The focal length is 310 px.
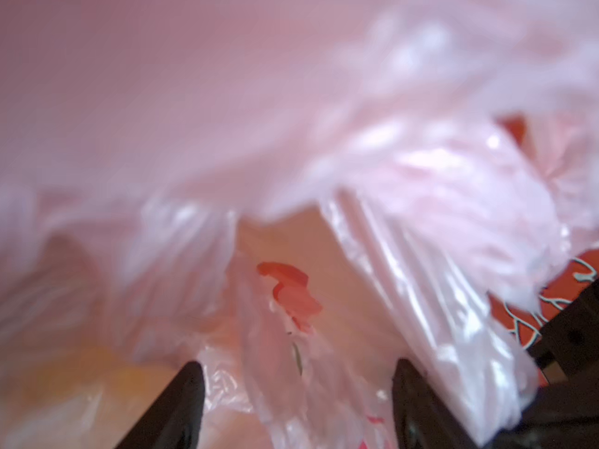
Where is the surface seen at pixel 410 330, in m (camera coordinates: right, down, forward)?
(0.033, 0.029, 0.095)

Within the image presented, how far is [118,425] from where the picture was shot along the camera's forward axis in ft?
0.525

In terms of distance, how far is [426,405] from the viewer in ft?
0.260

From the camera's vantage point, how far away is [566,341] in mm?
135

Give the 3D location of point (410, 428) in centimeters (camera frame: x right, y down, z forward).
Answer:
(2.9, 5.0, 8.7)

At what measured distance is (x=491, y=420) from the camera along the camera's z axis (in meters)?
0.085

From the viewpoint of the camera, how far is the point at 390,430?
0.120 m

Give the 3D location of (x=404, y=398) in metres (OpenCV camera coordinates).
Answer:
(0.029, 0.045, 0.092)

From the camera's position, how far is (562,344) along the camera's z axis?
136mm

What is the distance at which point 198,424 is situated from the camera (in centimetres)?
10.3

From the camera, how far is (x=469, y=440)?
6.9cm

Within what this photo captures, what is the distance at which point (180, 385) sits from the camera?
0.278ft
